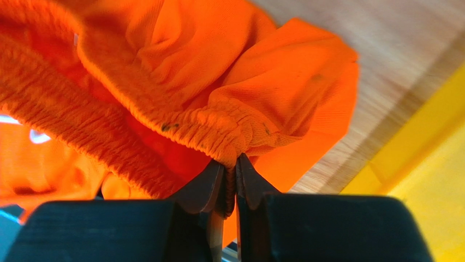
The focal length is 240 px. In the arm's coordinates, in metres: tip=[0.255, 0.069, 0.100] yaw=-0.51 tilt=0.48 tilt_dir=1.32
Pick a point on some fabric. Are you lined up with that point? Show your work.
Fabric: at (155, 85)
Spot straight below the gripper: (228, 157)
Offset right in the image: about -0.069 m
Offset up in the image: about 0.030 m
Image right, in the arm's axes = (cos(yaw), sin(yaw)) = (cos(-0.51), sin(-0.51)) = (0.873, -0.488)
Image up, in the arm's axes = (-sin(yaw), cos(yaw)) = (0.488, 0.873)
Move = offset right * image right + offset up * image up = -0.069 * (0.873, -0.488) + 0.030 * (0.488, 0.873) = (-0.046, 0.060) m
Target = tip + move = (0.255, 0.069) + (-0.046, 0.060) = (0.209, 0.129) m
Distance to move = sqrt((-0.046)^2 + 0.060^2) = 0.076 m
Lined up (within 0.02 m)? 0.076 >= 0.02, so no
